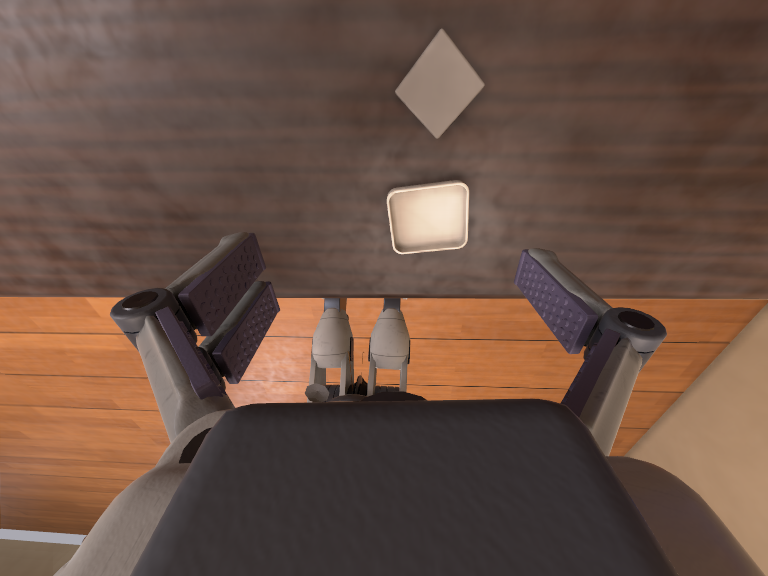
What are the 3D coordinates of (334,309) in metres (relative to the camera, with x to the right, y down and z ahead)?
(-0.134, 0.058, 0.737)

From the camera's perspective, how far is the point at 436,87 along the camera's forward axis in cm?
21.0

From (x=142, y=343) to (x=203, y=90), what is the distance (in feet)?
0.82

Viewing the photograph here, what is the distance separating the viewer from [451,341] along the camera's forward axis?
1435 mm

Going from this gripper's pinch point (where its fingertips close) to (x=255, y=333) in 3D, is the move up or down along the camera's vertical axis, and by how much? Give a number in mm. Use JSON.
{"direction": "down", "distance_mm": 29}

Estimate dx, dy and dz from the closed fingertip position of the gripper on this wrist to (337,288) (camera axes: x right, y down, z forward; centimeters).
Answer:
(-6.0, 0.9, 19.8)

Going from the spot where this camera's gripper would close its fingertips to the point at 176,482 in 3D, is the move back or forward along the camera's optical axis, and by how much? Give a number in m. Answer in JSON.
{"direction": "back", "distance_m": 0.095}

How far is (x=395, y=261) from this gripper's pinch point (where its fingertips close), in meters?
0.17

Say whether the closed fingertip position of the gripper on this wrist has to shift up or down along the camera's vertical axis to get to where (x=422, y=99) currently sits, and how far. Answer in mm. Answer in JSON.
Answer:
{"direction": "up", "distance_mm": 140}

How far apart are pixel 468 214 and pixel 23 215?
1.578 feet

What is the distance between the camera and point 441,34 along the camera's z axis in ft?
0.63

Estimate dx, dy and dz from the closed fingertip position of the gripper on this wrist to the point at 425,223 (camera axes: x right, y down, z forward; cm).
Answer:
(3.8, -5.6, 14.3)

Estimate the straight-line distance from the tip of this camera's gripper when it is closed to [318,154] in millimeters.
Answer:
173

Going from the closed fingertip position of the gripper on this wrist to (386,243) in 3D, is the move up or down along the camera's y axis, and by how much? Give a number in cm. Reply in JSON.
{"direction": "up", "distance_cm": 3.9}

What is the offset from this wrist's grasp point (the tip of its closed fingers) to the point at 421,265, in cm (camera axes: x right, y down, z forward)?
(3.8, -1.6, 17.3)

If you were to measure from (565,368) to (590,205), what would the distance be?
1.56m

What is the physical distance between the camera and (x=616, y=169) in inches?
9.42

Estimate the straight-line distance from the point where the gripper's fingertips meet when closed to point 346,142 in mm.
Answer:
166

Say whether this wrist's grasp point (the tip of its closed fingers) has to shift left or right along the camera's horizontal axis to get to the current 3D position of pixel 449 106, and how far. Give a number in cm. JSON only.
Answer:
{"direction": "right", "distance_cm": 4.8}

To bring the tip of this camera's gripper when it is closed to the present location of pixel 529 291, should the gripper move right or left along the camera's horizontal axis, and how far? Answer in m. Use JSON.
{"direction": "right", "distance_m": 0.060}
